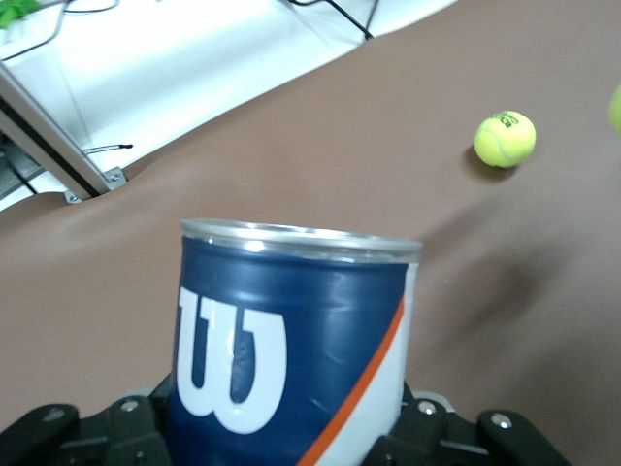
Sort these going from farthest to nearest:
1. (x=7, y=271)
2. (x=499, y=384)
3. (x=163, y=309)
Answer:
(x=7, y=271) → (x=163, y=309) → (x=499, y=384)

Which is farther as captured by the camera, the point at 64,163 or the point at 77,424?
the point at 64,163

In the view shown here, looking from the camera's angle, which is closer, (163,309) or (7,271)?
(163,309)

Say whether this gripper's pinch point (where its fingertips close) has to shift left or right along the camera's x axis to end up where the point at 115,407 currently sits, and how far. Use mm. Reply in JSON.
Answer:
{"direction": "left", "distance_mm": 48}

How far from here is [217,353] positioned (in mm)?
93

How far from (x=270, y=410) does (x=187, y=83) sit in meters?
0.63

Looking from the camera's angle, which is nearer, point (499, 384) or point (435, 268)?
point (499, 384)

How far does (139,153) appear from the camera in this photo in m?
0.55

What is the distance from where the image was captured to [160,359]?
0.40 m

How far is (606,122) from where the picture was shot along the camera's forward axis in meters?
0.52

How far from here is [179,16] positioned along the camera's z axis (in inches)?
27.62

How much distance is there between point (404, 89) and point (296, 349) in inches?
21.89

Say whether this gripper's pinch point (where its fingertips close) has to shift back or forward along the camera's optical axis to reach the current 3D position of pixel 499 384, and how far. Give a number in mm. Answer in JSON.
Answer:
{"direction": "forward", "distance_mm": 210}

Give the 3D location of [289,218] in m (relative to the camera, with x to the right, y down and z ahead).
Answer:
(-0.030, -0.023, 0.474)

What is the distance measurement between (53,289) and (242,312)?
0.46 m

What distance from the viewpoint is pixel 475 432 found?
0.11 metres

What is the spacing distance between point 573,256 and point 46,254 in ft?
2.08

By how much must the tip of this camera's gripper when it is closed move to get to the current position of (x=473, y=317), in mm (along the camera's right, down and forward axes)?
(185, 26, 242)

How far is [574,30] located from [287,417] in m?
0.77

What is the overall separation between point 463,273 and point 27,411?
0.49m

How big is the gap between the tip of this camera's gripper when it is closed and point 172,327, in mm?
298

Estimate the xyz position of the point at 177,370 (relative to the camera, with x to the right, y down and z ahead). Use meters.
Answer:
(-0.037, 0.037, 0.103)

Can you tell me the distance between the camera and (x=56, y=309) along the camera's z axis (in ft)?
1.43

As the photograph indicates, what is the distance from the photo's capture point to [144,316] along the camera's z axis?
0.43 meters

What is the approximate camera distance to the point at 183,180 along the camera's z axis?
19.95 inches

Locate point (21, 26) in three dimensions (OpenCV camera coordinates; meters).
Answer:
(-0.556, -0.401, 0.714)

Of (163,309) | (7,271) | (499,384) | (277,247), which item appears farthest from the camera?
(7,271)
